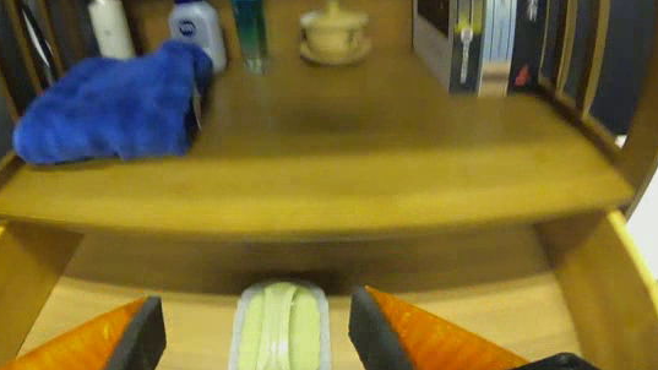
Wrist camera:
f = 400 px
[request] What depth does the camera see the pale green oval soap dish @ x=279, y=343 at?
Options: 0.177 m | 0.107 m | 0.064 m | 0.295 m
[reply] 0.295 m
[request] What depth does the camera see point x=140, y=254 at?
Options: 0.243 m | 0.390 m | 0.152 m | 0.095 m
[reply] 0.390 m
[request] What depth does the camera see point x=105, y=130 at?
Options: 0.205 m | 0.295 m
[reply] 0.295 m
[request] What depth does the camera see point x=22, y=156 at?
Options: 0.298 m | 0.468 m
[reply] 0.298 m
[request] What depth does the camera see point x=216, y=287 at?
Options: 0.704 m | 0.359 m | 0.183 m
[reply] 0.359 m
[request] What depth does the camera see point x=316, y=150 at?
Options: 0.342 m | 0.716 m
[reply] 0.342 m
